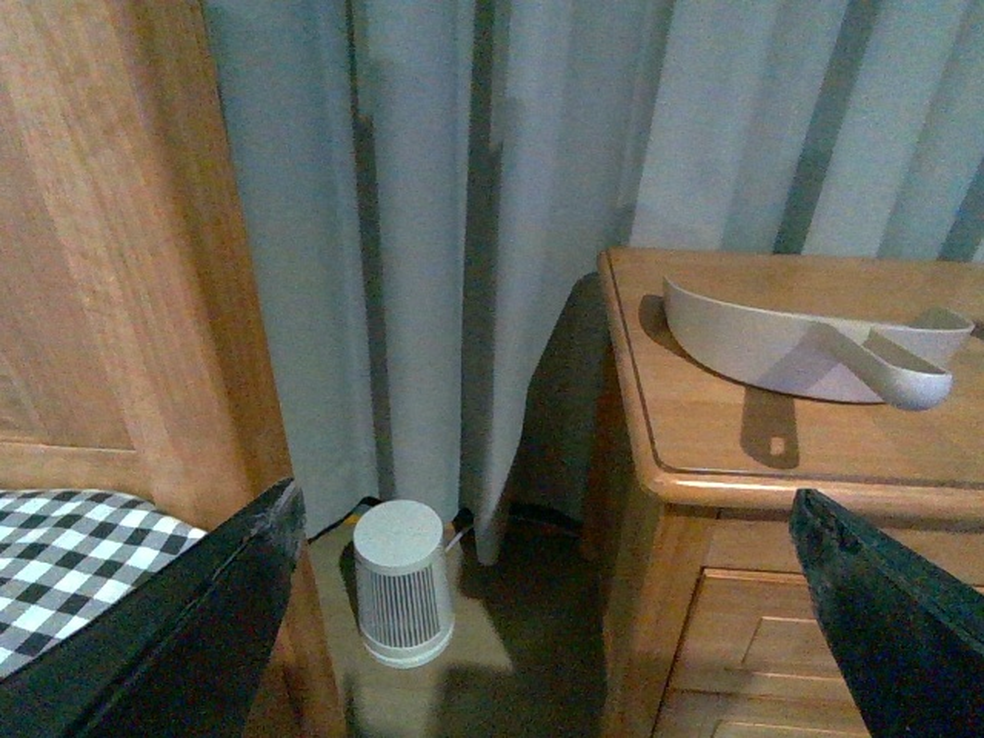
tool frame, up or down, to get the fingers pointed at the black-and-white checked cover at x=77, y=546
down
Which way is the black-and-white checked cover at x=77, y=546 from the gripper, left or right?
left
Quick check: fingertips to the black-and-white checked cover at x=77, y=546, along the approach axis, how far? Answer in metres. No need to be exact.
0.16
